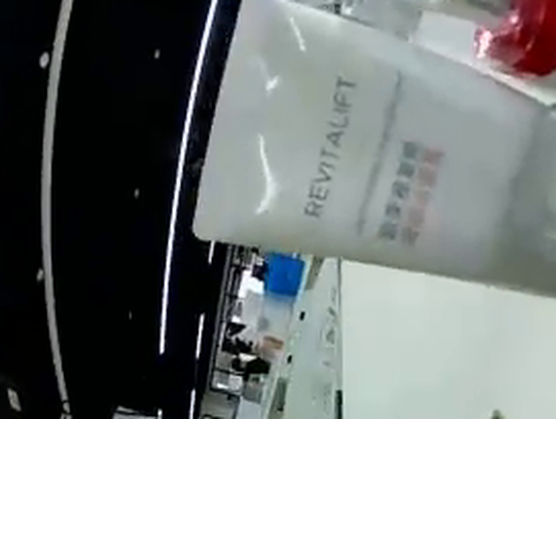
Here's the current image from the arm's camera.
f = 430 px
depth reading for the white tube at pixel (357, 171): 92 mm
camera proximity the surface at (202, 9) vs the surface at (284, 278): the surface at (284, 278)
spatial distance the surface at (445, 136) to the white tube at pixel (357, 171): 20 mm
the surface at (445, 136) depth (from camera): 85 mm
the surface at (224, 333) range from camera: 5782 mm
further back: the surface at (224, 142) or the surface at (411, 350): the surface at (411, 350)
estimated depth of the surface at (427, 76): 84 mm
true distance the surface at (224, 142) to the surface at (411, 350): 420 mm
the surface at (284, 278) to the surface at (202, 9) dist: 2742 mm
